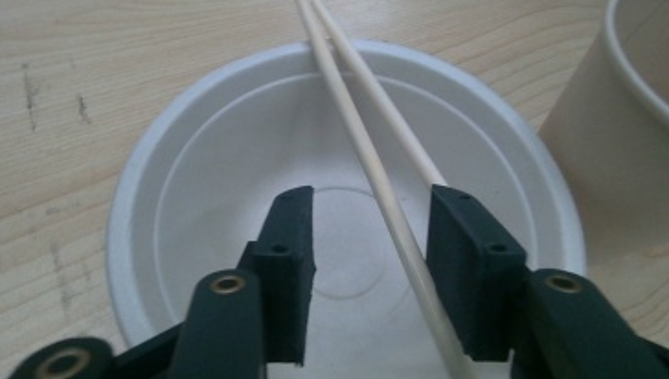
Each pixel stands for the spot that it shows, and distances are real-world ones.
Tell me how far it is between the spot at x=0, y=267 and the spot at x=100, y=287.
1.5 inches.
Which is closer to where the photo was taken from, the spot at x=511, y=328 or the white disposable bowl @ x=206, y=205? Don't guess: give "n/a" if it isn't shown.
The spot at x=511, y=328.
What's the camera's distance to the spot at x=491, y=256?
2.8 inches.
